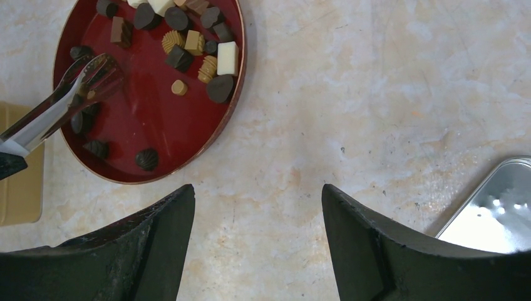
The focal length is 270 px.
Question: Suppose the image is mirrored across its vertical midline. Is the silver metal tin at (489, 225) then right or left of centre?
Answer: left

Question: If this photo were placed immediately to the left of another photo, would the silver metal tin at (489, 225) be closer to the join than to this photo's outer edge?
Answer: yes

